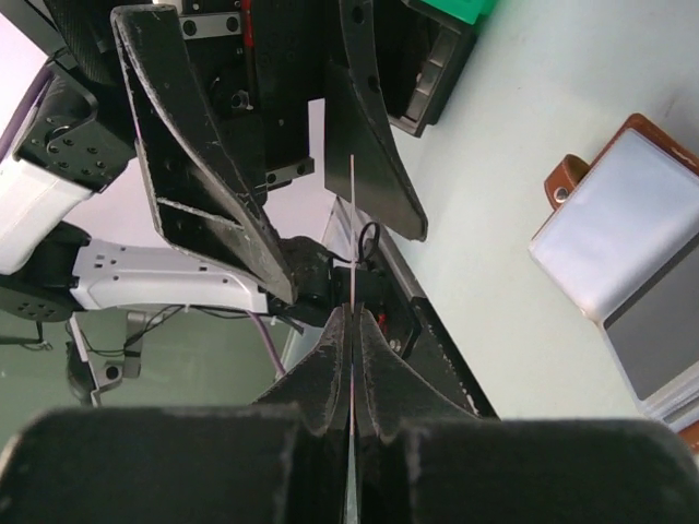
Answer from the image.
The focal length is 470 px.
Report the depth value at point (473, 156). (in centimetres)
~45 centimetres
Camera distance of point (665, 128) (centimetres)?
~26 centimetres
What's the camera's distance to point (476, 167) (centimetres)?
~44 centimetres
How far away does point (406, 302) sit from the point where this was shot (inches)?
~20 inches
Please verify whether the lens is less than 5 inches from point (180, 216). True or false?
False
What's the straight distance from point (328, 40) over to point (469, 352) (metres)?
~0.28 metres
